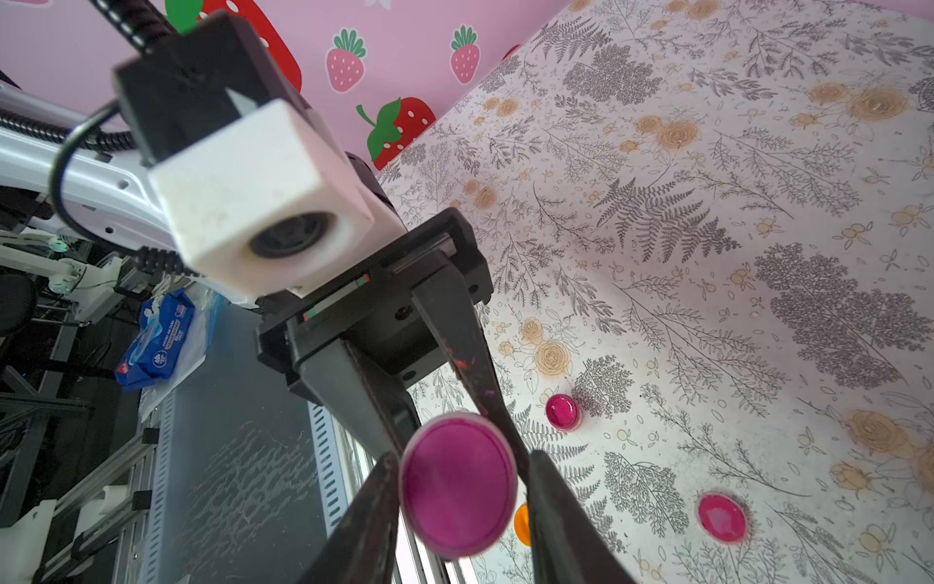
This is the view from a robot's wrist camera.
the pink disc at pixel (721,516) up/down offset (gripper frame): Down by 18.5 cm
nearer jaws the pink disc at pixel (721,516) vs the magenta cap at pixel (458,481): The magenta cap
